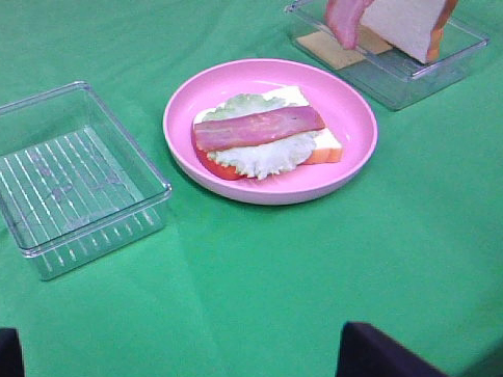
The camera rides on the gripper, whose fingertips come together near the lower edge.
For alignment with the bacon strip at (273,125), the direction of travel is right.
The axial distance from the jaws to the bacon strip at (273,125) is 40.4 centimetres.
